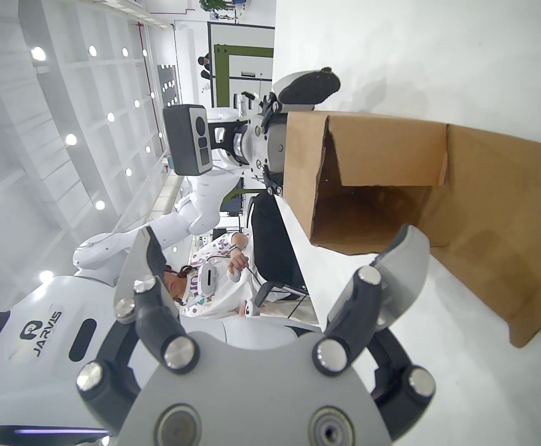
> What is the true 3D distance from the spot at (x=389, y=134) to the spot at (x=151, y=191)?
735.5 cm.
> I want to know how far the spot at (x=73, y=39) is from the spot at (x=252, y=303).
636.9 cm.
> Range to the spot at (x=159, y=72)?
620.8 cm.
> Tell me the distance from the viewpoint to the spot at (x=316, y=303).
35.1 cm.
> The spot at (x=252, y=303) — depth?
86.6 cm.
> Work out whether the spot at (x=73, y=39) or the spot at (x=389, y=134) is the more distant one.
The spot at (x=73, y=39).
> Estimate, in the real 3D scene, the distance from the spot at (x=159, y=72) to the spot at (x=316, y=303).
819.5 cm.
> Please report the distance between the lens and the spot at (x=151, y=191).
643.2 cm.
